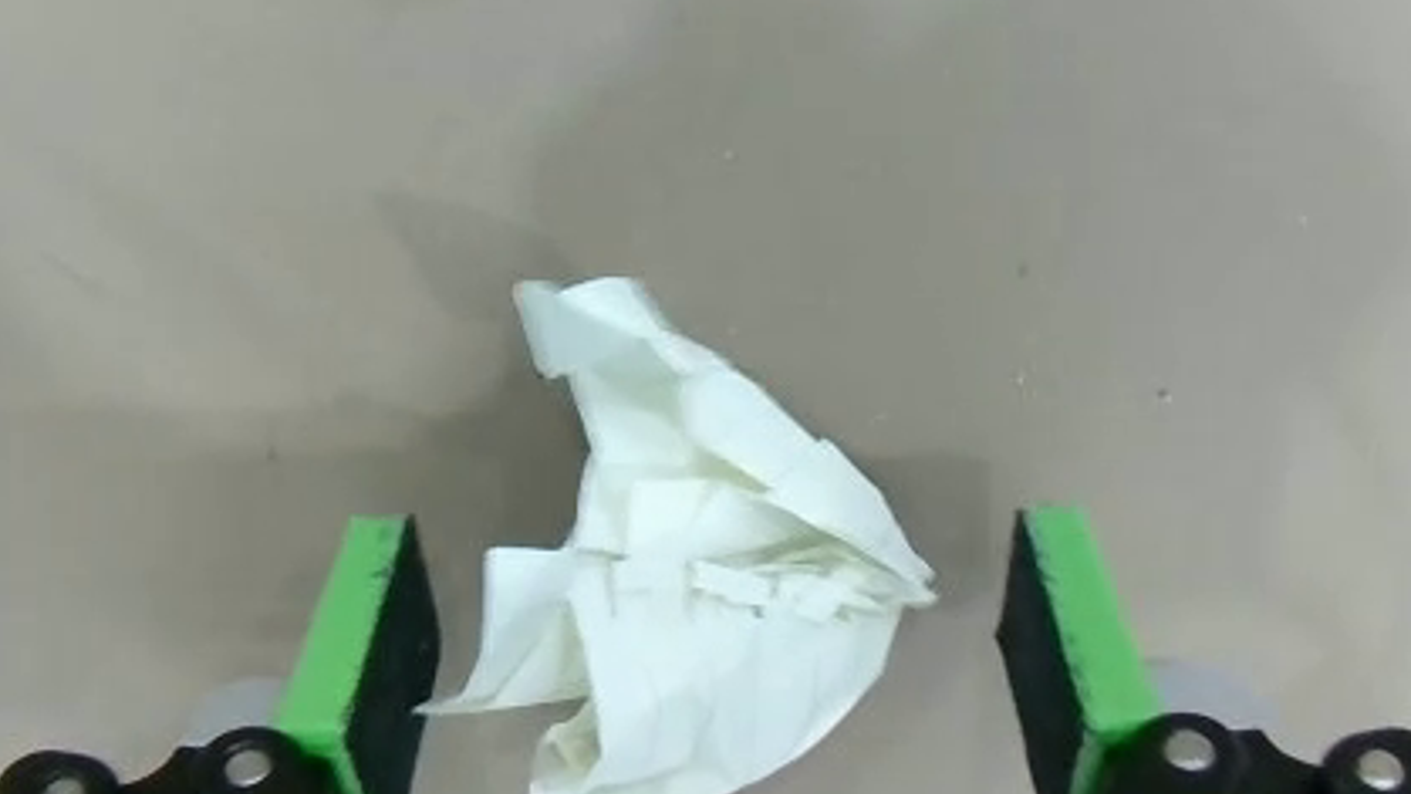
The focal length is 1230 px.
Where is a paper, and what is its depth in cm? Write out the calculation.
Location: (720, 596)
Edges: (499, 709), (771, 399)
Size in pixels = √((771 − 499)² + (709 − 399)²) = 412 px
Physical size ≈ 4.7 cm
Distance = focal length × physical size / size in pixels = 1230 × 4.7 / 412 = 14.0 cm
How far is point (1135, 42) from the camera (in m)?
0.138
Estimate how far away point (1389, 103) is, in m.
0.140
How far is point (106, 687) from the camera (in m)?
0.161
